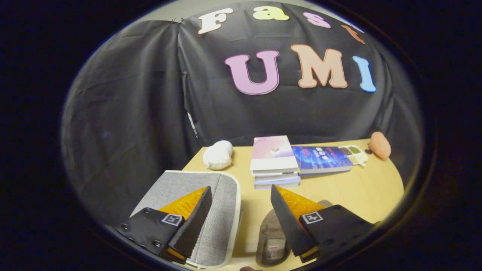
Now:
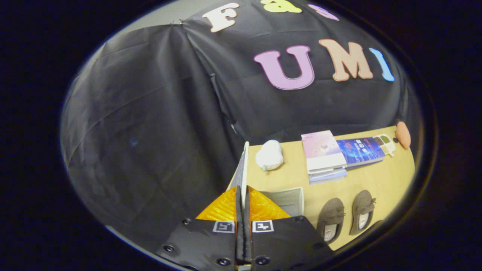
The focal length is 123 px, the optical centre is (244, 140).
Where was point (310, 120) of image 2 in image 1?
[271, 127]
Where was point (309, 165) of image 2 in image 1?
[253, 165]
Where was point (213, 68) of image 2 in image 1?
[187, 66]
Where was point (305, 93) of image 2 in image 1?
[269, 99]
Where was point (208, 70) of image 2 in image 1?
[182, 68]
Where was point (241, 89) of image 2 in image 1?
[206, 89]
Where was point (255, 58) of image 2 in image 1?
[226, 61]
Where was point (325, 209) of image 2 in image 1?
[267, 219]
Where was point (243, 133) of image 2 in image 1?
[202, 134]
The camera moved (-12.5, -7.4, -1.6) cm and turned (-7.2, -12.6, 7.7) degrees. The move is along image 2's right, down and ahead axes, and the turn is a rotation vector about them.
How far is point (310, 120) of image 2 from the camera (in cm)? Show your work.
Match in image 1: (271, 127)
Lens distortion: too large to triangulate
Depth by eye: about 74.6 cm
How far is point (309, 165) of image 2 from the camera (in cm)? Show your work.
Match in image 1: (253, 165)
Lens distortion: too large to triangulate
Depth by eye: about 42.3 cm
